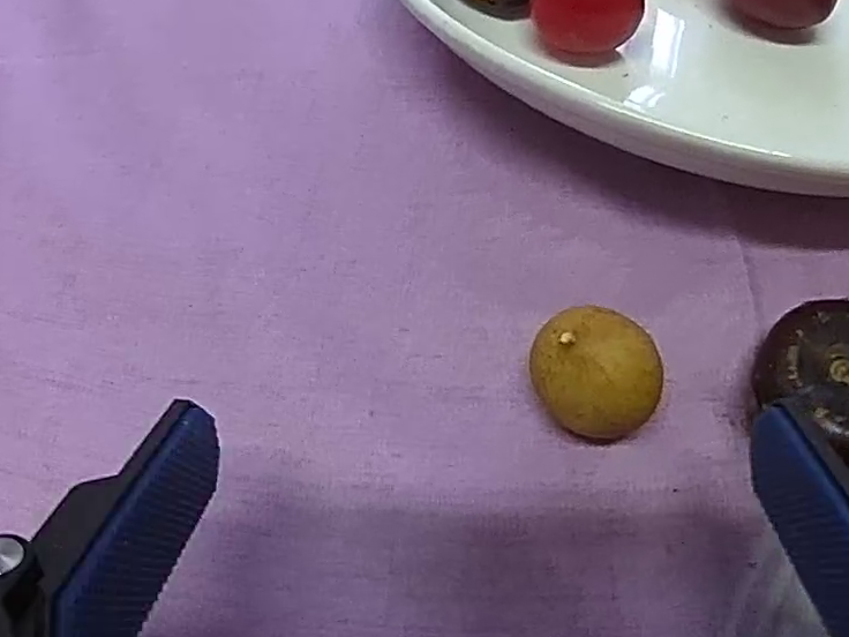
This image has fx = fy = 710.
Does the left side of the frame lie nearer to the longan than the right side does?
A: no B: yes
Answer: A
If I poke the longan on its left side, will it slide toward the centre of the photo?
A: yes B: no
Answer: B
